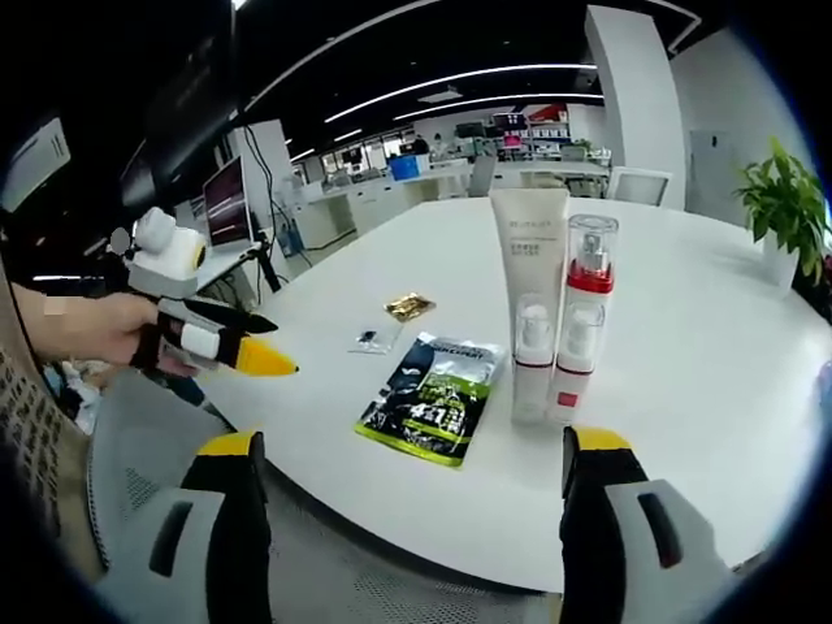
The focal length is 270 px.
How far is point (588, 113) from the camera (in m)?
3.398
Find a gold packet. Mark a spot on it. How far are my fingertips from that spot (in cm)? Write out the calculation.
Where the fingertips would meet: at (436, 423), depth ~ 12.8 cm
Gold packet: at (408, 306), depth ~ 43.6 cm
Forward = object depth - fingertip depth = 43.6 - 12.8 = 30.8 cm
Right of the fingertips ~ -1.8 cm
Down from the fingertips ~ -6.4 cm
Straight-line distance = sqrt(forward**2 + right**2 + down**2) = sqrt(30.8**2 + (-1.8)**2 + (-6.4)**2) = 31.5 cm
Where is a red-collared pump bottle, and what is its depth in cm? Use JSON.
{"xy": [593, 234], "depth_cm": 15.3}
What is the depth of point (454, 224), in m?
0.795
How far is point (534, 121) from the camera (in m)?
4.090
